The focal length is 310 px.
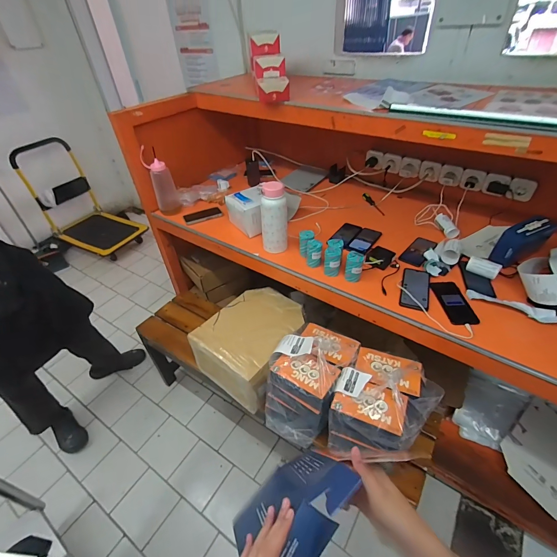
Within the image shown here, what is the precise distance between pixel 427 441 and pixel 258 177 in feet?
4.048

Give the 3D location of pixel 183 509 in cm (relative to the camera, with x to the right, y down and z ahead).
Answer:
(-36.6, 88.8, 119.2)

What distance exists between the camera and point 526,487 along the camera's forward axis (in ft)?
3.310

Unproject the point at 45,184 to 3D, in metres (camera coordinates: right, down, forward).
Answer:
(-1.732, -0.695, 2.300)

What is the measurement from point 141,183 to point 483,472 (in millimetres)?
1690

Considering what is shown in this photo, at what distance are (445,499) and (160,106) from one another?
6.038 ft

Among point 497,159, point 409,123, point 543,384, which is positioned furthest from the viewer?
point 497,159

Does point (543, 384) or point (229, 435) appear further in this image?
point (229, 435)

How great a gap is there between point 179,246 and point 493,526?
1673 mm

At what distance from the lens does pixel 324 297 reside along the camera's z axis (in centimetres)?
99.4

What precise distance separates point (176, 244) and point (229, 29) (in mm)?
1080

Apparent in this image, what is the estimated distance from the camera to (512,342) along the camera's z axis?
903 millimetres

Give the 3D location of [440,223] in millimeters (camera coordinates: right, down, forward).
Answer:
(591, -202, 1131)

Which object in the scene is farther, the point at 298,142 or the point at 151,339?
the point at 298,142

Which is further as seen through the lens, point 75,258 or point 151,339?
point 75,258

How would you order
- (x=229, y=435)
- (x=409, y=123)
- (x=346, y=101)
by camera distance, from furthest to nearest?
(x=229, y=435)
(x=346, y=101)
(x=409, y=123)

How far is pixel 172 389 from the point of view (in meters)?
1.565

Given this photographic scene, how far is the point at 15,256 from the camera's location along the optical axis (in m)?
1.017

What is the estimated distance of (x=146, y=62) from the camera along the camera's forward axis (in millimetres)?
2076

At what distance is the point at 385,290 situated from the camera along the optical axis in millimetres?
915

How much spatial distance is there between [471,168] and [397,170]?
278 mm

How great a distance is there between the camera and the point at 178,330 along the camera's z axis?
1.342m

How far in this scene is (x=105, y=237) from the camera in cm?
243.3
